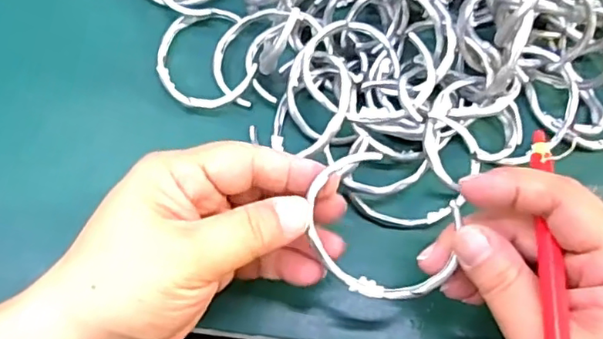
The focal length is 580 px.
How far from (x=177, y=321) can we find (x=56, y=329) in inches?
1.66

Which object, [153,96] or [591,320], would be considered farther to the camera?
[153,96]

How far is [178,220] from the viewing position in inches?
8.77

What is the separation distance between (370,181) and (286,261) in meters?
0.081

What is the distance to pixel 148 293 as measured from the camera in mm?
207

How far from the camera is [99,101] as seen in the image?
32.9 centimetres

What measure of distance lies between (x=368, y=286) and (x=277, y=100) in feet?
0.418

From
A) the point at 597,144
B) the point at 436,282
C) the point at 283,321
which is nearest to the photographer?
the point at 436,282

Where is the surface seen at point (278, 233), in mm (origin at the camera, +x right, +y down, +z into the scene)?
(-9, 25, 230)

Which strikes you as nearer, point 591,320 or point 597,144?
point 591,320

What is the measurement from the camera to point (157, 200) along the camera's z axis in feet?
0.734

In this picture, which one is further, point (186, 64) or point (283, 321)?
point (186, 64)

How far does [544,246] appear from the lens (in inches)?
8.84

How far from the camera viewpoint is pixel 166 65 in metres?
0.337

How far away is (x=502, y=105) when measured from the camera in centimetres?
30.2

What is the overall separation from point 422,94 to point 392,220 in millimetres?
67

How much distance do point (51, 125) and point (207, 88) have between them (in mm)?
91

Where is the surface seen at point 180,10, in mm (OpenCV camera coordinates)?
(-72, -94, 345)

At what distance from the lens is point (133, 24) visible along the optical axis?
1.134 ft

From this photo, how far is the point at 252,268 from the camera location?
26.3 cm

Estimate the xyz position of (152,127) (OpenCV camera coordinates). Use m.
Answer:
(-0.083, -0.023, 0.322)

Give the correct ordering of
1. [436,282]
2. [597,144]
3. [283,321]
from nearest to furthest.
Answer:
[436,282]
[283,321]
[597,144]

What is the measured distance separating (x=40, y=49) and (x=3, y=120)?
0.049 meters
